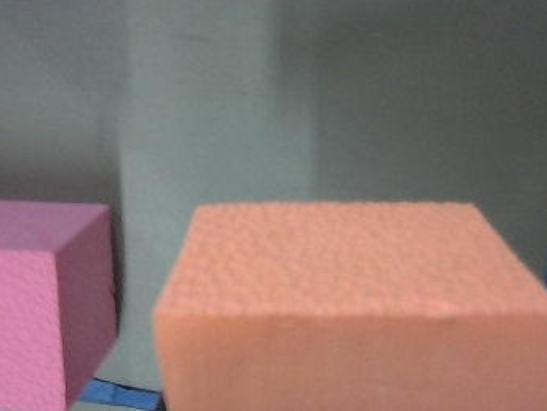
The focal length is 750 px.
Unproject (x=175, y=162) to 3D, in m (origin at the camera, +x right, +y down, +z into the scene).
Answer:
(-0.039, -0.017, 0.295)

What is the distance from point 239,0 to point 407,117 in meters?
0.08

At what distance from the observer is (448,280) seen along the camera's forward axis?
0.12 m

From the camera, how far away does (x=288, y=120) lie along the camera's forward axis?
285mm

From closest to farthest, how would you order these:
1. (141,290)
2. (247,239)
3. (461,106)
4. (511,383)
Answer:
(511,383)
(247,239)
(461,106)
(141,290)

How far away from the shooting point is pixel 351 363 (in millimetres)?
109

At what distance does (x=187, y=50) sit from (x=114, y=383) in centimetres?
14.8

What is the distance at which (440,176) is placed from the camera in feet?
0.93

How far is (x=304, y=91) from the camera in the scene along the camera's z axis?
280 mm

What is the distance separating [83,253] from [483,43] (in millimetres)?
165

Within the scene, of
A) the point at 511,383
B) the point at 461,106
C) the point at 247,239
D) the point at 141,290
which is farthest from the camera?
the point at 141,290

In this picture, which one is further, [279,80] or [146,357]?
[146,357]

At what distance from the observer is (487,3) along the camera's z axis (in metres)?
0.26

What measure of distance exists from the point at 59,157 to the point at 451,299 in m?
0.22

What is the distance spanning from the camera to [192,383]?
4.36 inches

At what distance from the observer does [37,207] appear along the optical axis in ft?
0.98

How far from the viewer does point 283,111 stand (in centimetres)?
28.4

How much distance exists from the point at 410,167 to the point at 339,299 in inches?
7.13

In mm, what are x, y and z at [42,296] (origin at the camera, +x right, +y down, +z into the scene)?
(-79, 31, 258)

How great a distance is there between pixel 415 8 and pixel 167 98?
3.88 inches

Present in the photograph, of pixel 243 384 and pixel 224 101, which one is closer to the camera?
pixel 243 384

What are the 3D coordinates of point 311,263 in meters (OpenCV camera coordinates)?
(0.006, 0.009, 0.123)
